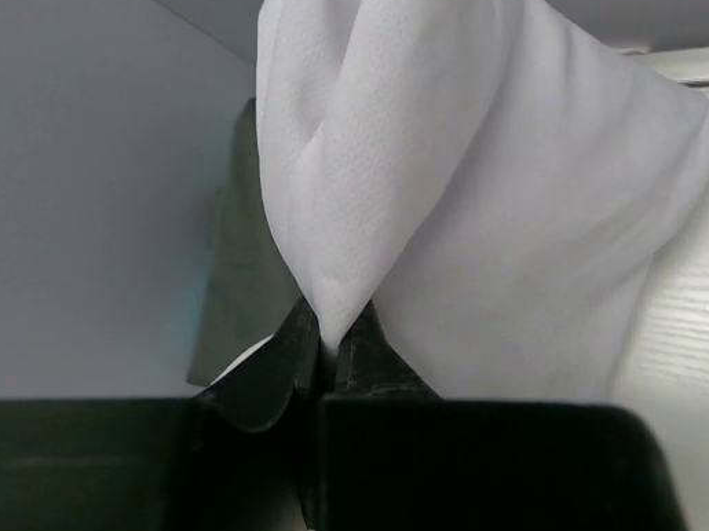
- How far from the camera would you say the white t-shirt at (479, 189) is?
A. 6 inches
B. 3 inches
- A.
- Determine the distance from the dark grey-green t-shirt at (238, 285) to the white t-shirt at (479, 189).
A. 15 inches
B. 4 inches
C. 6 inches
D. 10 inches
- D.
- Please tell me the depth of the spot at pixel (479, 295) as seen from the camera.
A. 6 inches
B. 11 inches
- A.
- How far is it from the spot at pixel (157, 193) over to the spot at pixel (694, 275)?
A. 9 inches
B. 14 inches
- B.
- Which of the spot at pixel (694, 275) and the dark grey-green t-shirt at (238, 285) is at the greater distance from the camera?
A. the spot at pixel (694, 275)
B. the dark grey-green t-shirt at (238, 285)
- B.
- Judge whether the spot at pixel (181, 231) lies more than 9 inches away from the camera.
A. No
B. Yes
- B.
- How much distance separates the camera from the spot at pixel (640, 406)?
A. 7 inches
B. 5 inches
C. 17 inches
D. 11 inches
- D.
- Please verify whether the lens is less than 3 inches from the spot at pixel (265, 367).
A. No
B. Yes
- A.
